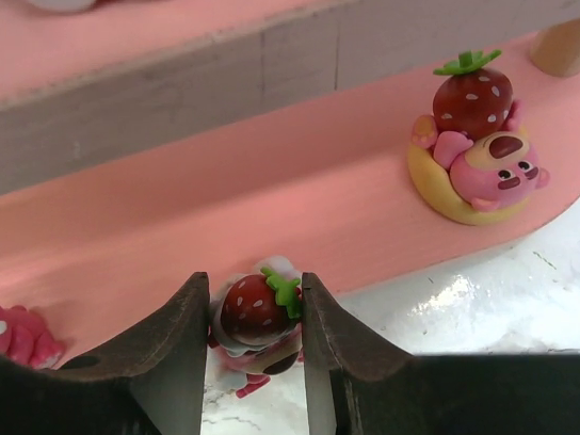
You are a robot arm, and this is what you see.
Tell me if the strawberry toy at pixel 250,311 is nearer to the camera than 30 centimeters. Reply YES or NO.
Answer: YES
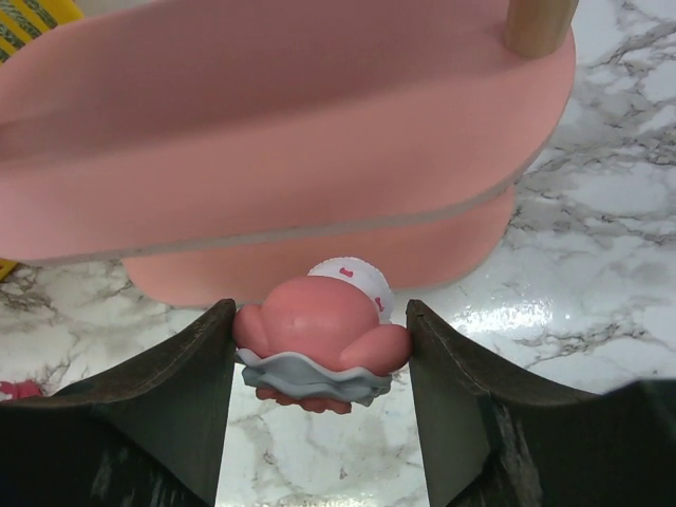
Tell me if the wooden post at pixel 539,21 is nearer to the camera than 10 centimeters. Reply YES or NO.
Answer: NO
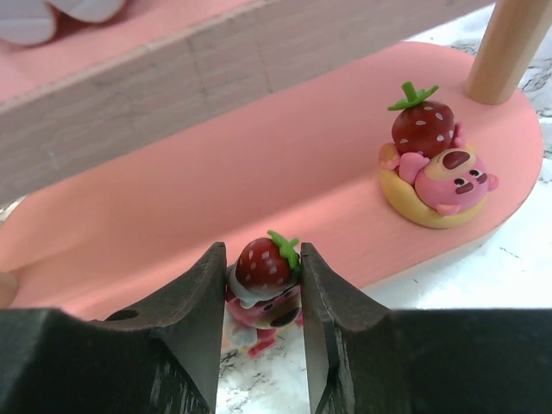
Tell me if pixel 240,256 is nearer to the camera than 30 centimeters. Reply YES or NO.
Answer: YES
